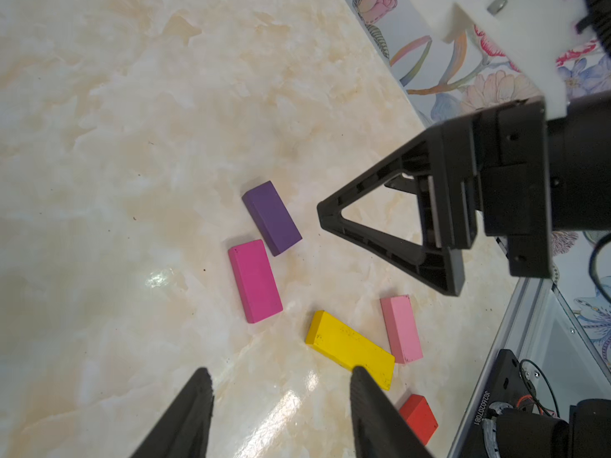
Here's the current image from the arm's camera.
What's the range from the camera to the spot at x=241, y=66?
30 centimeters

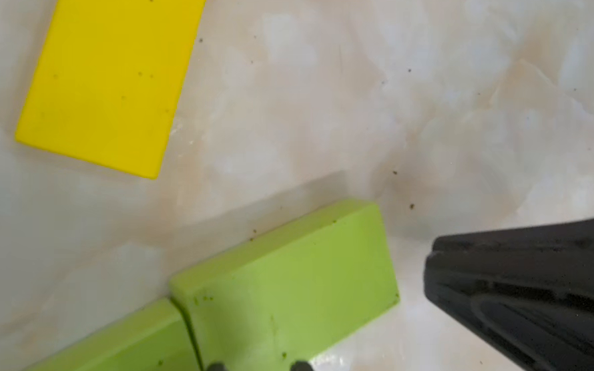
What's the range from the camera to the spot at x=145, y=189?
11 centimeters

